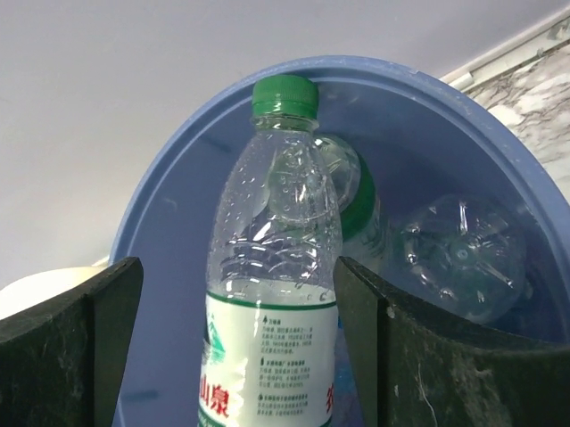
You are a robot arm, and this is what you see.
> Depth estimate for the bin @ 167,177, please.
241 mm.
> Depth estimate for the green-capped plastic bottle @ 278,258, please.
167 mm.
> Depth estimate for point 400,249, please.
199 mm.
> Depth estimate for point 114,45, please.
308 mm.
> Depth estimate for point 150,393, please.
232 mm.
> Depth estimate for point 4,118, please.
349 mm.
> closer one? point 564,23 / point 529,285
Point 529,285.
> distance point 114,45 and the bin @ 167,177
149 mm.
